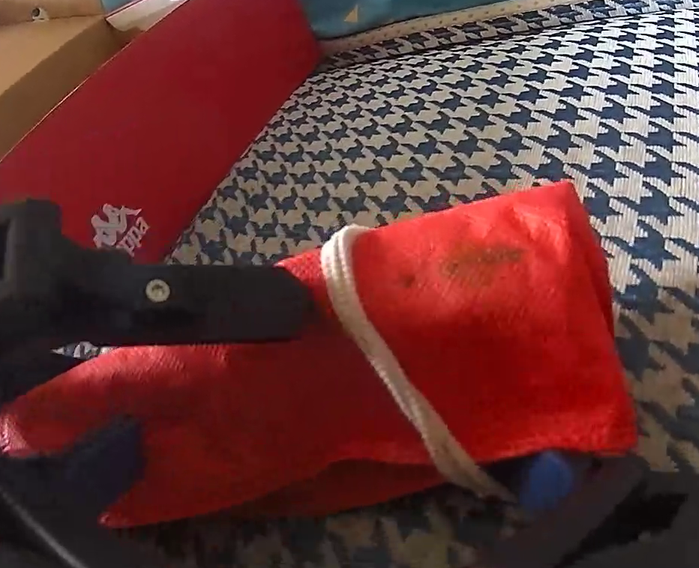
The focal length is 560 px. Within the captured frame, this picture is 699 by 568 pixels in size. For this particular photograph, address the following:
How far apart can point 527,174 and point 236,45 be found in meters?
0.250

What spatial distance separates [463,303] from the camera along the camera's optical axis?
11.2 centimetres

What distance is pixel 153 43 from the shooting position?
0.310 meters

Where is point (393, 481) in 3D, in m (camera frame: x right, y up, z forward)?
(0.012, -0.054, 0.146)

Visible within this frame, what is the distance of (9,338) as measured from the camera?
0.098m

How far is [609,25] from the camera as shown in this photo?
0.308m

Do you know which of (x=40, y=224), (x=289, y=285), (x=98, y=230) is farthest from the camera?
(x=98, y=230)

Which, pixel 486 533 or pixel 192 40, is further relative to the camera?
pixel 192 40

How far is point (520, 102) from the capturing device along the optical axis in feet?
0.918

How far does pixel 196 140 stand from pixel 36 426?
0.809ft

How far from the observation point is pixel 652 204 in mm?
189

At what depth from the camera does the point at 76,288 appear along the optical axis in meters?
0.098

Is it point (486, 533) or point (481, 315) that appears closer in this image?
point (481, 315)

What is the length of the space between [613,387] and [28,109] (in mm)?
534

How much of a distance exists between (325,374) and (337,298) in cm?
2.0

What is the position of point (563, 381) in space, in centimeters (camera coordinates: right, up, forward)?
(4.5, -2.0, 10.9)

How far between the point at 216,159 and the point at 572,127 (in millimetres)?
234

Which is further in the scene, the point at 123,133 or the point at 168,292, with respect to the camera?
the point at 123,133

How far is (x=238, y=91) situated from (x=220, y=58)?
0.030m

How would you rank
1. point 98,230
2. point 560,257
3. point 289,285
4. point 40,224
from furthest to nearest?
point 98,230, point 289,285, point 560,257, point 40,224

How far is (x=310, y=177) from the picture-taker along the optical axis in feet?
1.060

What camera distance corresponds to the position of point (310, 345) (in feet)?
0.449

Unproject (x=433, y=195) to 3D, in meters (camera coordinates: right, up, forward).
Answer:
(0.040, 0.041, 0.257)
